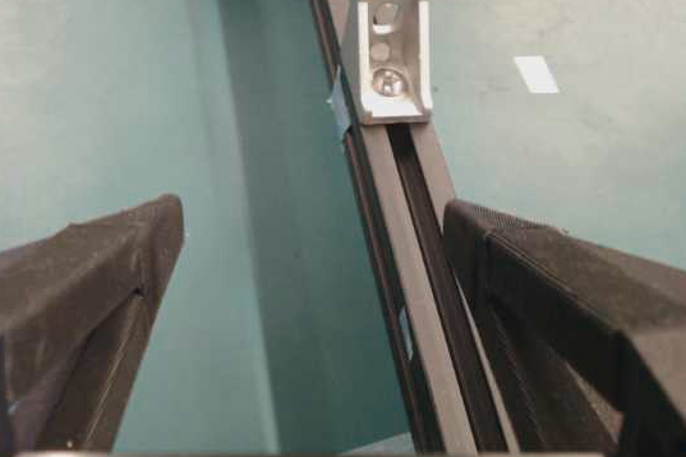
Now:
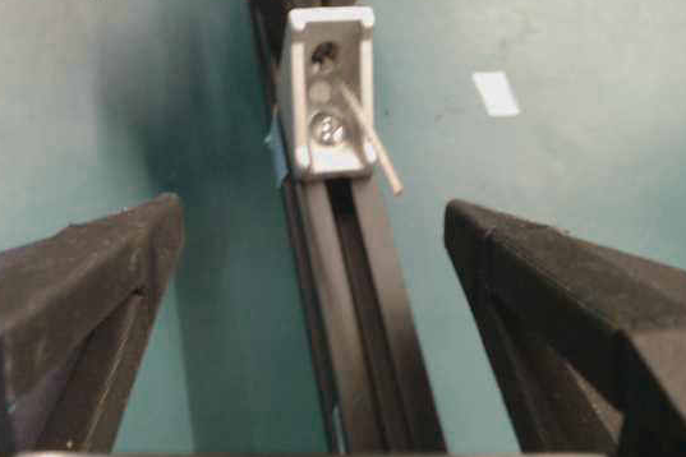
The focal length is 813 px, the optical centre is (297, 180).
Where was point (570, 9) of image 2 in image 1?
[603, 4]
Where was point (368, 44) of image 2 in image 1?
[426, 4]
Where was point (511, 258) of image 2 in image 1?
on the gripper
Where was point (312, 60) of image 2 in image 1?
[374, 20]
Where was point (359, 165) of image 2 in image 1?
[418, 112]
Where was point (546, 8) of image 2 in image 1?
[580, 2]
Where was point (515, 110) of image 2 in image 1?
[554, 89]
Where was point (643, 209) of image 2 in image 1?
[676, 177]
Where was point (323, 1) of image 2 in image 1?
out of view
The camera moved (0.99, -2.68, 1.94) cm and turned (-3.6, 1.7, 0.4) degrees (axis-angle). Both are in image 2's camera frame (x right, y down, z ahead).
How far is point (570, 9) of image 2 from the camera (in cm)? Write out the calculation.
Same point in image 1: (603, 4)
Lens distortion: small
Without the rotation = (603, 4) rotated by (3.6, -1.7, -0.4) degrees = (579, -50)
Parallax in y = -50 - 9 = -59 px
Pixels from centre = -50 - 180 = -230 px
Depth = (focal length · move down - pixels from centre · move ahead) / parallax = (813 · (-2.68) - (-230) · 1.94) / (-59) = (-2178.84 - (-446.2)) / (-59) = -1732.64 / (-59) = 29.4 cm
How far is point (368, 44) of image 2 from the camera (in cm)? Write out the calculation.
Same point in image 1: (426, 4)
Lens distortion: small
Without the rotation = (426, 4) rotated by (3.6, -1.7, -0.4) degrees = (402, -50)
Parallax in y = -50 - 44 = -94 px
Pixels from centre = -50 - 180 = -230 px
Depth = (focal length · move down - pixels from centre · move ahead) / parallax = (813 · (-2.68) - (-230) · 1.94) / (-94) = (-2178.84 - (-446.2)) / (-94) = -1732.64 / (-94) = 18.4 cm
